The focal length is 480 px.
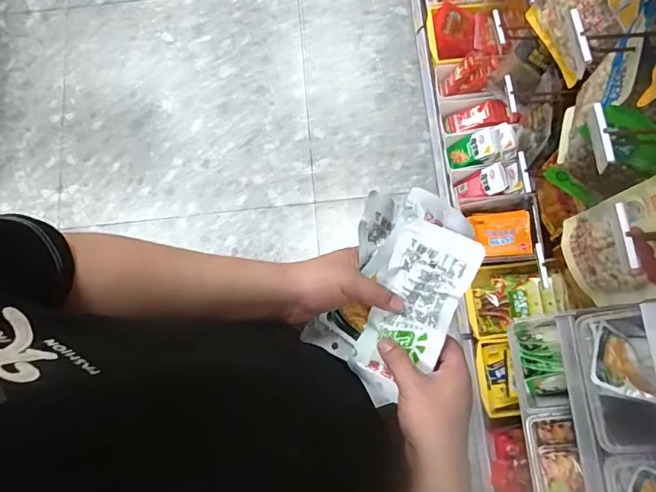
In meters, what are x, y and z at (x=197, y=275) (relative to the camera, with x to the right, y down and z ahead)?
(-0.113, 0.026, 0.434)

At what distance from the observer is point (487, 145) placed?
120.1 centimetres

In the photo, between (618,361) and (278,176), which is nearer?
(618,361)

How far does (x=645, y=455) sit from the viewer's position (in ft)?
1.727

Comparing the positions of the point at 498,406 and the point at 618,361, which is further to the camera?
the point at 498,406

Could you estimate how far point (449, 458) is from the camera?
411mm

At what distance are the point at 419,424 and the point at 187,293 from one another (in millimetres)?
235

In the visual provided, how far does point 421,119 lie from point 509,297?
66.4cm

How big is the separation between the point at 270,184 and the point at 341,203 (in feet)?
0.745

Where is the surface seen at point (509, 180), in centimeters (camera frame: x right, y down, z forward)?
(46.0, -16.5, 118.9)

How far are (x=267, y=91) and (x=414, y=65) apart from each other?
487 millimetres

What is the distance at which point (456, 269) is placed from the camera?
0.459 meters

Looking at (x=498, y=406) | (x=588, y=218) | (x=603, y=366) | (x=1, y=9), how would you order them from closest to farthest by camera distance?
1. (x=603, y=366)
2. (x=588, y=218)
3. (x=498, y=406)
4. (x=1, y=9)

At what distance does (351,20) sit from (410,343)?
4.772 ft

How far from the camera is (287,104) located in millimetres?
1576

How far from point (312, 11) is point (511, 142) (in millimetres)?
883

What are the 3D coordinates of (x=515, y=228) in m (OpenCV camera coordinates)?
(0.460, -0.044, 1.149)

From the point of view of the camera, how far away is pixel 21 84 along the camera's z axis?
1705 mm

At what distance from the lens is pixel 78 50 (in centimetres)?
169.9

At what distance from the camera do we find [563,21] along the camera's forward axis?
0.868m

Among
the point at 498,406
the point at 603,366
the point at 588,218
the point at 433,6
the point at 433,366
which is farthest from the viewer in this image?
the point at 433,6

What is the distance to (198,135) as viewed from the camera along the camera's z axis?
5.227ft

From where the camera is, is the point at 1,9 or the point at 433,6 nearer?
the point at 433,6
